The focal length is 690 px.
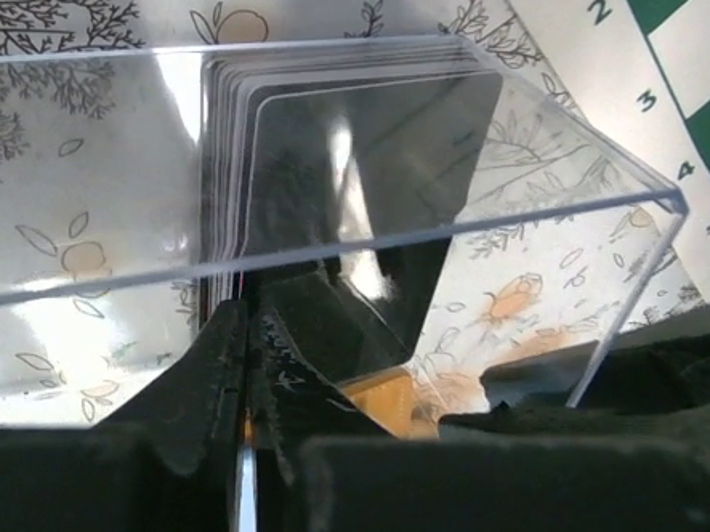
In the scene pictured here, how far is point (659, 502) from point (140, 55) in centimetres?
11.5

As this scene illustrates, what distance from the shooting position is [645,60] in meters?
0.178

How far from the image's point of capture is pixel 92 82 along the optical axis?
12.2 centimetres

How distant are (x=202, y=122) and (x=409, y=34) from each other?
0.156ft

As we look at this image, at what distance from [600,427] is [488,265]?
0.099m

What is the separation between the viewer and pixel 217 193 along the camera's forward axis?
14.7cm

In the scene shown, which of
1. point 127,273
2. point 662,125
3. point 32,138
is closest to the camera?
point 32,138

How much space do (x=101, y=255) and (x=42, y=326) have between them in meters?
0.024

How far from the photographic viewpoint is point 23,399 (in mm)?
169

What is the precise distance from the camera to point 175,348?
0.179 meters

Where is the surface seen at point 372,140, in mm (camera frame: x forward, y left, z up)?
(149, -3, 27)

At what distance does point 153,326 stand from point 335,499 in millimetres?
147

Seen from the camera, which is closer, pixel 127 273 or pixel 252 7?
pixel 252 7

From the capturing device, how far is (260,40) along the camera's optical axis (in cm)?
13.2

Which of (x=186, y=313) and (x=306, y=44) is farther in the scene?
(x=186, y=313)

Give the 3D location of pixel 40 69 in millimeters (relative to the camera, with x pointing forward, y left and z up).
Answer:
(116, 57, 35)

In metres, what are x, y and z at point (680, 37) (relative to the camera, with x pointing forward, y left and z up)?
(0.178, -0.079, 0.056)

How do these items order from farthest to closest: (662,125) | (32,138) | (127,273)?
1. (662,125)
2. (127,273)
3. (32,138)

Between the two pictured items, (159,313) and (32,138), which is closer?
(32,138)

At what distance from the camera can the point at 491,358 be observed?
24.8 cm

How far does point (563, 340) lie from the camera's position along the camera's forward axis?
258 mm

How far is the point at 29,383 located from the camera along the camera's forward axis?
6.53 inches

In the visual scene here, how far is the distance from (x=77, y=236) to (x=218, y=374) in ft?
0.210
